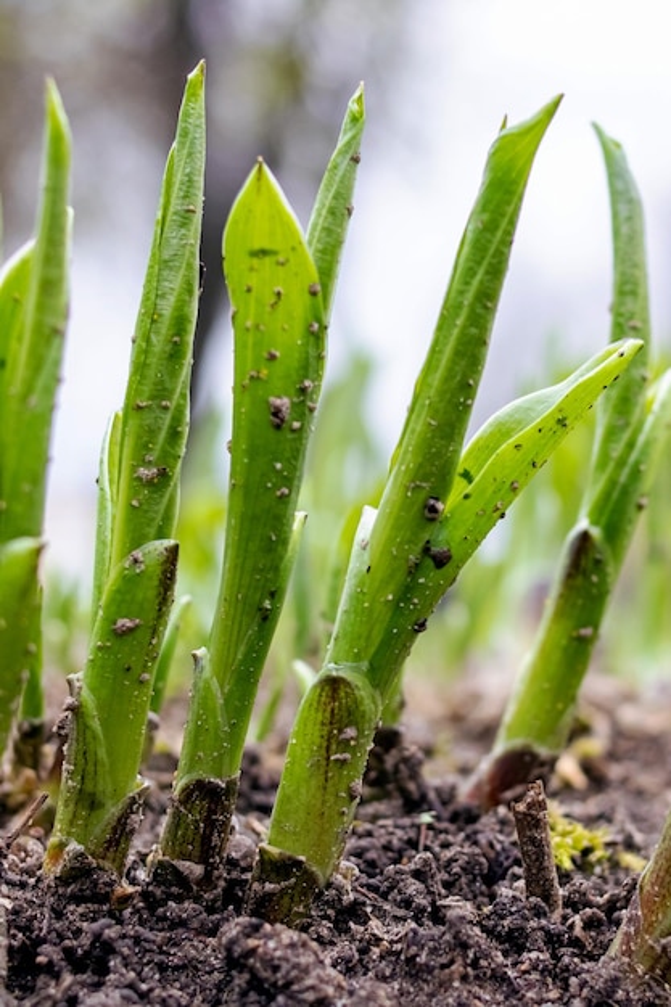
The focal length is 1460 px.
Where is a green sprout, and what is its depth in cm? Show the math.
Position in the image: (417, 536)
Edges: (275, 916), (552, 105)
Size in pixels = sqrt((552 - 275)^2 + (916 - 105)^2) = 857 px
True size: about 13.6 cm
Depth = focal length * true size / size in pixels = 1460 * 13.6 / 857 = 23.2 cm
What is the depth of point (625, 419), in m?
0.291
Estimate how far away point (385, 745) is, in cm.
30.2
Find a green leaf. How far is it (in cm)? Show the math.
Position in the image: (263, 428)
Edges: (234, 771), (272, 177)
Size in pixels = sqrt((272 - 234)^2 + (771 - 177)^2) = 595 px
True size: about 9.3 cm
Depth = focal length * true size / size in pixels = 1460 * 9.3 / 595 = 22.8 cm
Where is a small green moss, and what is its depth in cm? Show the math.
Position in the image: (575, 842)
Edges: (549, 817), (599, 863)
Size in pixels = sqrt((599 - 549)^2 + (863 - 817)^2) = 68 px
True size: about 1.3 cm
Depth = focal length * true size / size in pixels = 1460 * 1.3 / 68 = 27.9 cm
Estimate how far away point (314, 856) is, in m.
0.233
